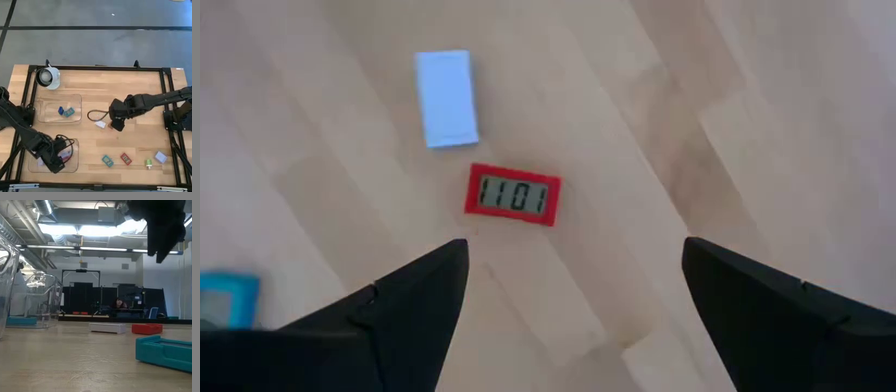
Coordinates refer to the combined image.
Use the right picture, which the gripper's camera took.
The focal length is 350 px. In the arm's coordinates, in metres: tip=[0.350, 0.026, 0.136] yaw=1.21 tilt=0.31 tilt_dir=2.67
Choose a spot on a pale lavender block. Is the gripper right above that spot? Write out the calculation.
Pale lavender block: pixel (445, 97)
Going straight down, the gripper lands at: (553, 212)
Offset right in the picture ≈ -0.073 m
Offset up in the picture ≈ 0.077 m
Picture right, in the arm's axes = (cos(yaw), sin(yaw)) = (cos(1.21), sin(1.21)) = (0.353, 0.936)
Picture up, in the arm's axes = (-sin(yaw), cos(yaw)) = (-0.936, 0.353)
Move = offset right × picture right + offset up × picture up = -0.073 × (0.353, 0.936) + 0.077 × (-0.936, 0.353) = (-0.098, -0.041) m
New position = tip + move = (0.350, 0.026) + (-0.098, -0.041) = (0.252, -0.015) m
Distance to move = √((-0.098)² + (-0.041)²) = 0.106 m
Lined up (within 0.02 m)? 0.106 ≥ 0.02, so no
